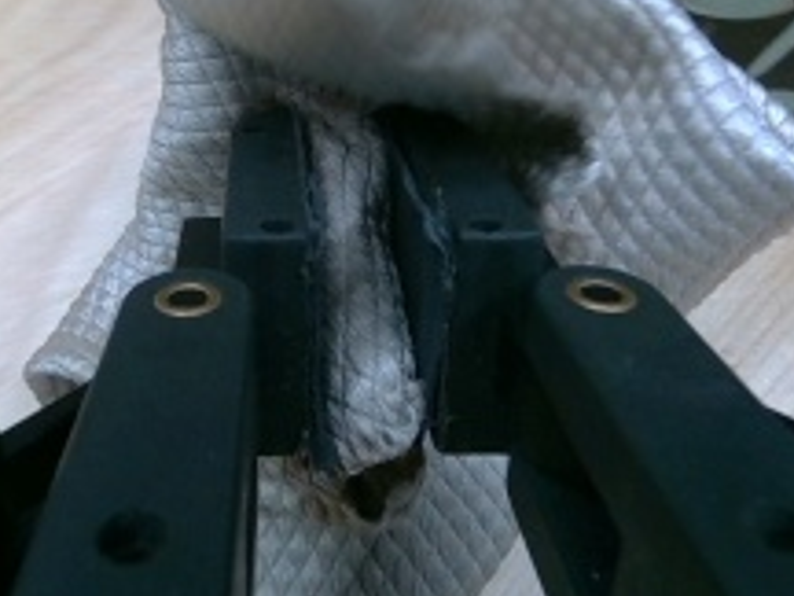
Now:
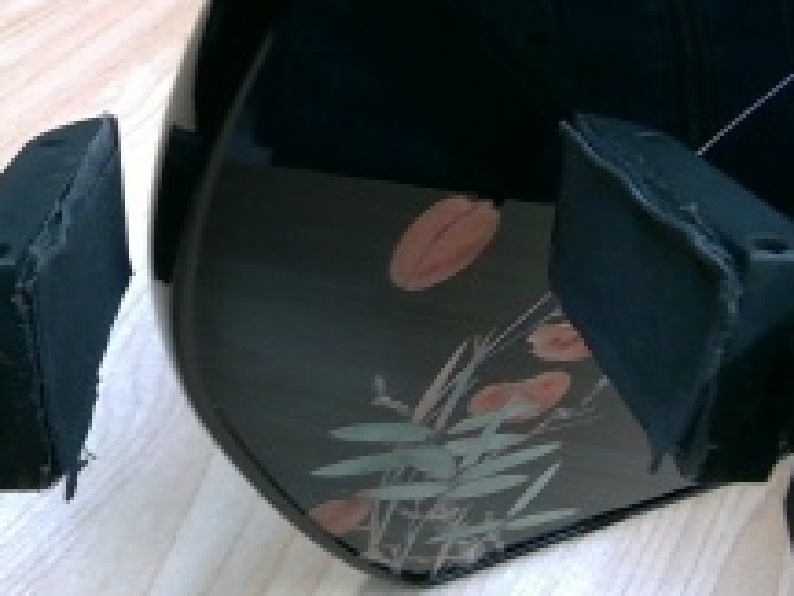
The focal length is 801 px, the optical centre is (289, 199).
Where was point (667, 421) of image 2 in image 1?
on the gripper
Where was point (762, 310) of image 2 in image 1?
on the gripper
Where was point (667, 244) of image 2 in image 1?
on the gripper
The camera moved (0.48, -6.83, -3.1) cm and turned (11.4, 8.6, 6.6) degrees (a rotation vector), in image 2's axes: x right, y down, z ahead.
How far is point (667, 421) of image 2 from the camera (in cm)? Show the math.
In image 1: it moves with the camera, so can't triangulate
Depth ≈ 8.3 cm
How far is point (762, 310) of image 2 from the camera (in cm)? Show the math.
In image 1: it moves with the camera, so can't triangulate
Depth ≈ 7.3 cm
